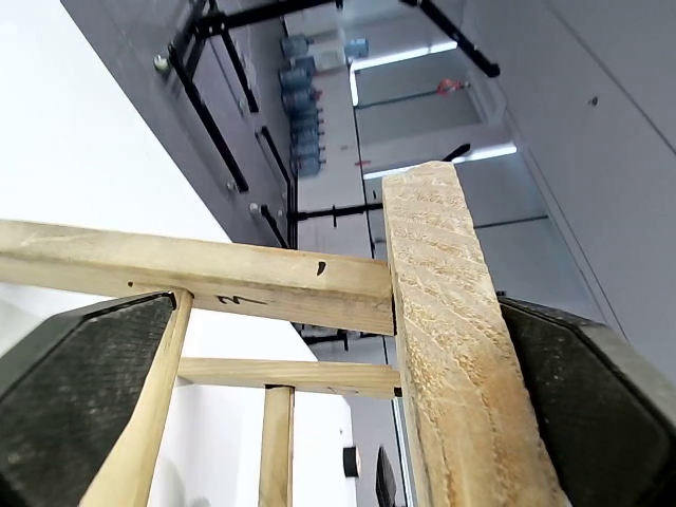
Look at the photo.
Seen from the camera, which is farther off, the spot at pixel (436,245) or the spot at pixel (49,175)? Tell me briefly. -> The spot at pixel (49,175), it's more distant.
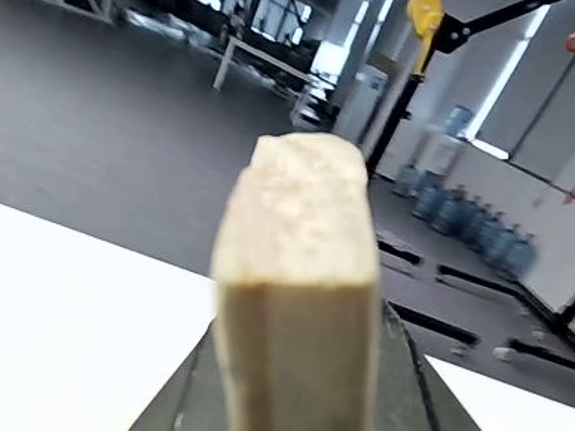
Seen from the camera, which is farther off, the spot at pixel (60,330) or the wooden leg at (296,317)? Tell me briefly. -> The spot at pixel (60,330), it's more distant.
